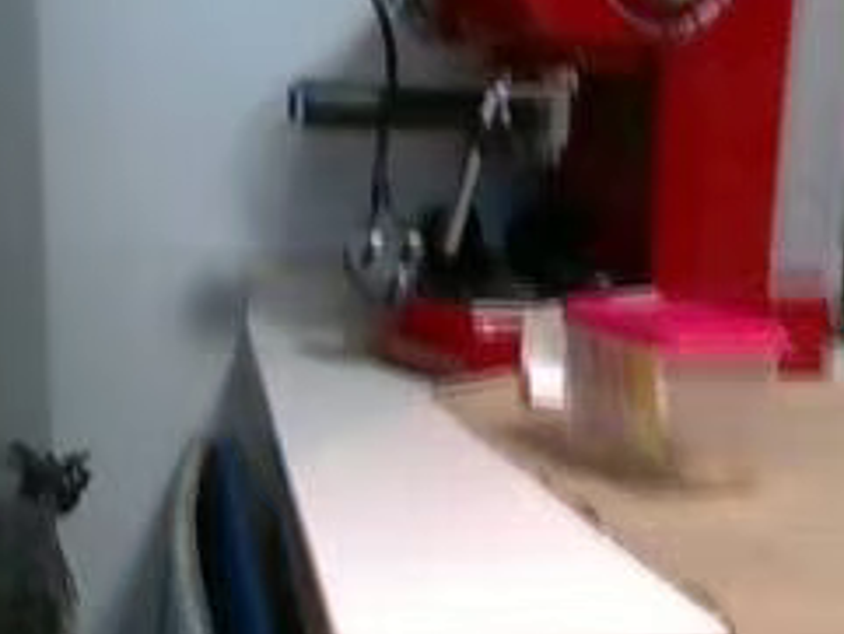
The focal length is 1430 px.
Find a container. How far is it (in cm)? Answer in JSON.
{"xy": [667, 376], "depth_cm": 54.4}
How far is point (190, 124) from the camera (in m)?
0.91
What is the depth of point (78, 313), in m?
0.92
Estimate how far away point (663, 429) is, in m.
0.55
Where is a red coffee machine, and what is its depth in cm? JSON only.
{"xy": [674, 8], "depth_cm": 72.9}
